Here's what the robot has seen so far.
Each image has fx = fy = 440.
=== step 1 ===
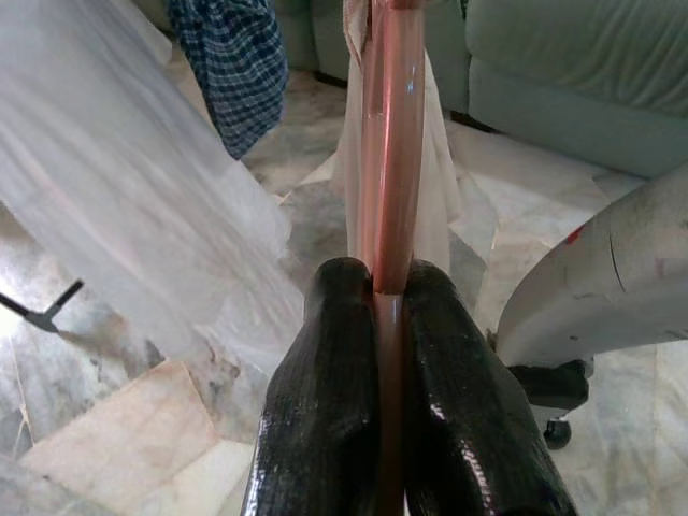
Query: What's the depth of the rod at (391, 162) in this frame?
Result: 7.6 centimetres.
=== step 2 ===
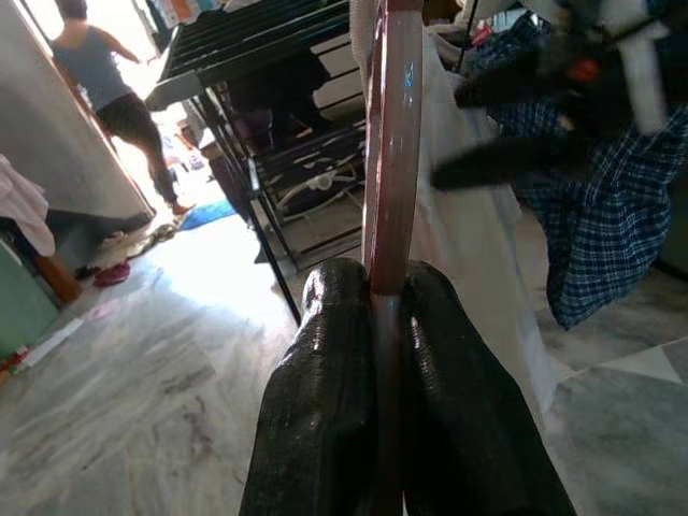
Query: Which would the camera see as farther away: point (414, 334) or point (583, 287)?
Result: Point (583, 287).
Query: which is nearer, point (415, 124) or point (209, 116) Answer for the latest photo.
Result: Point (415, 124).
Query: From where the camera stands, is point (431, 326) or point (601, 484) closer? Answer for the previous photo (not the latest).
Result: Point (431, 326).
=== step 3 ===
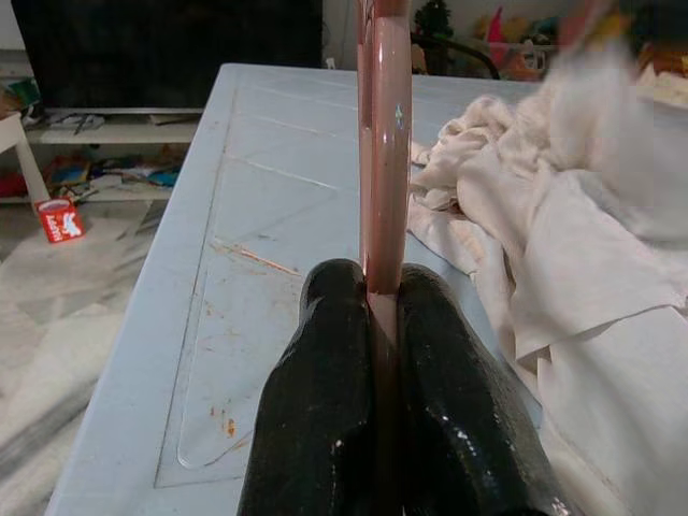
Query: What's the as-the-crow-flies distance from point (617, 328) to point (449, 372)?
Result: 12.3 centimetres.
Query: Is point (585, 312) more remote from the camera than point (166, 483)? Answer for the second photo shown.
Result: No.
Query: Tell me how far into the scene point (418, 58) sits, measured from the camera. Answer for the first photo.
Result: 7.5 centimetres.
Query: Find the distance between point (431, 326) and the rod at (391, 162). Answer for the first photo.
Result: 2.9 centimetres.
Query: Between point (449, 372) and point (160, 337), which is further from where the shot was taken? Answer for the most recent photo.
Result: Point (160, 337).
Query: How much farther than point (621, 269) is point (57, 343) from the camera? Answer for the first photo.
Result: 66.4 centimetres.
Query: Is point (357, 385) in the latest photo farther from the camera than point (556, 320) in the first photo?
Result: No.
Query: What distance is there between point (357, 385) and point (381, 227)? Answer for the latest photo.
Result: 3.0 centimetres.
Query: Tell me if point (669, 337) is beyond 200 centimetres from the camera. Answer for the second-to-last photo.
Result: No.
